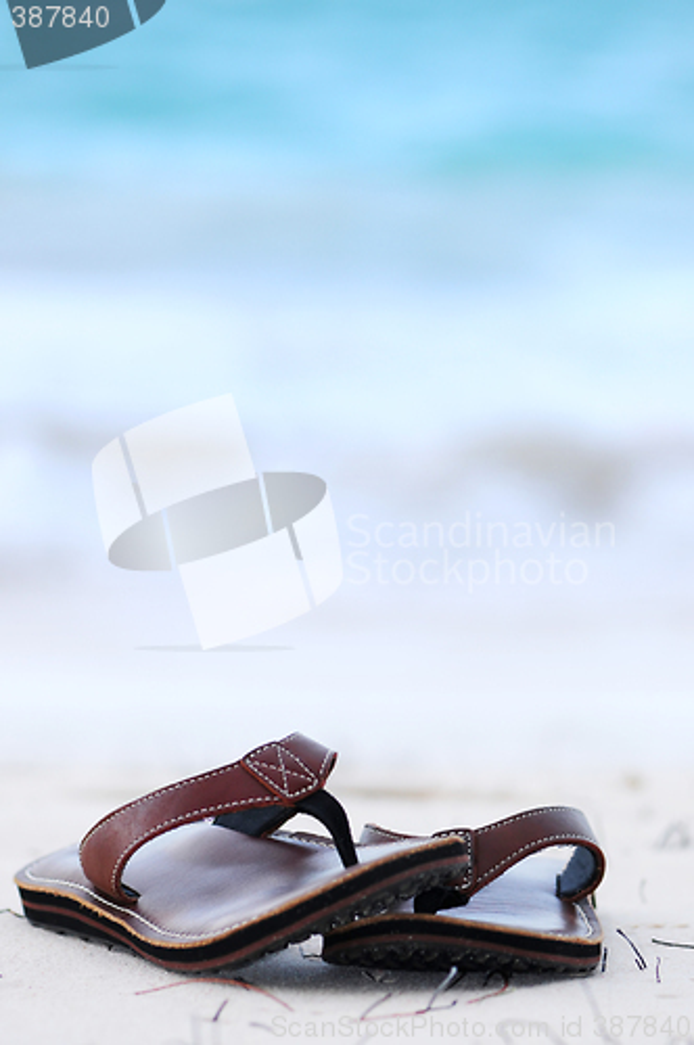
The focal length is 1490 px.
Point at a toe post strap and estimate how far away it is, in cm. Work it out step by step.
Position in the image: (205, 799)
Opposite edges: (82, 862), (333, 751)
Size in pixels = √((333 − 82)² + (862 − 751)²) = 274 px
Real size ≈ 14.6 cm
Distance = focal length × real size / size in pixels = 1490 × 14.6 / 274 = 79.4 cm
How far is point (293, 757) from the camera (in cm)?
79.9
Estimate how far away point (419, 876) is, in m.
0.712
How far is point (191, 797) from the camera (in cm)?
79.3
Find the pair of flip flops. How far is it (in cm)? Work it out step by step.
Position in the image: (318, 880)
Opposite edges: (30, 864), (590, 893)
Size in pixels = √((590 − 30)² + (893 − 864)²) = 561 px
Real size ≈ 29.7 cm
Distance = focal length × real size / size in pixels = 1490 × 29.7 / 561 = 78.9 cm
